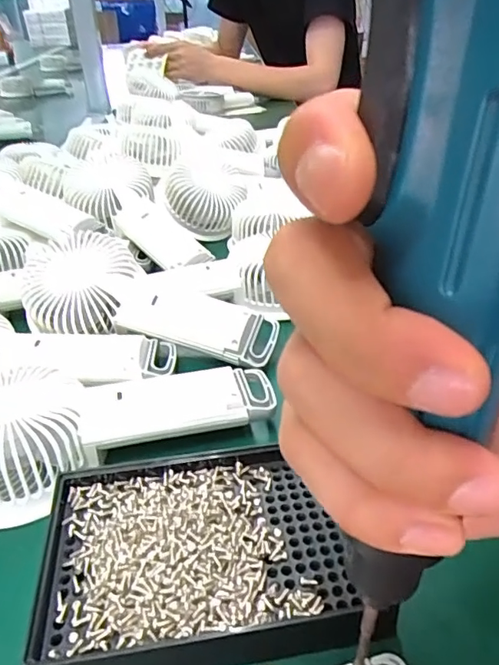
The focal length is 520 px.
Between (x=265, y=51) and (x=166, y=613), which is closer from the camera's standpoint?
(x=166, y=613)

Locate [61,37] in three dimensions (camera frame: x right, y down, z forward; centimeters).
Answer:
(-72.4, -113.4, 199.6)

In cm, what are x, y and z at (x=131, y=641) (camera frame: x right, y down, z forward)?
(-4.4, 11.4, 19.2)

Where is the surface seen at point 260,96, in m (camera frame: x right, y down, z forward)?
(0.023, -0.492, 1.083)

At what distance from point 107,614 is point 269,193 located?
42.5cm

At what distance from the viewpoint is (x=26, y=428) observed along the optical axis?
0.261 metres

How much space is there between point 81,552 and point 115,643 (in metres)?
0.042

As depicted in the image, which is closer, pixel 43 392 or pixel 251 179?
pixel 43 392

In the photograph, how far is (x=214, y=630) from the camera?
0.190 m

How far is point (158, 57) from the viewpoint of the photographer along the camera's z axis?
3.366 feet

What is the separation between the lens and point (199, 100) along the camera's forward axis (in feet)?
3.068

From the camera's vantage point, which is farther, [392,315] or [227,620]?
[227,620]

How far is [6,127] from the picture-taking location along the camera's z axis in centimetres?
87.9

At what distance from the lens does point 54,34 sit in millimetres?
1985

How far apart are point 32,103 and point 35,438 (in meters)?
1.270

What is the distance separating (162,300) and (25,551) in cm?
17.2

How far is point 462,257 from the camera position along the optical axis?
0.094 meters

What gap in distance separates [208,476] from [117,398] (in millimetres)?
66

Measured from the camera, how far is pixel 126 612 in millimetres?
197

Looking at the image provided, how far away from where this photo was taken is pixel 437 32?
8.3 centimetres

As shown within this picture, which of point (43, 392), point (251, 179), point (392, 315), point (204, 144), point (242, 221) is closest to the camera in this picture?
point (392, 315)

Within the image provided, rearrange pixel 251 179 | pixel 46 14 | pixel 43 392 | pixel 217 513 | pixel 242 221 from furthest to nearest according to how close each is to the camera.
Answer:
1. pixel 46 14
2. pixel 251 179
3. pixel 242 221
4. pixel 43 392
5. pixel 217 513

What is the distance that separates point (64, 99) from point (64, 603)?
1.344m
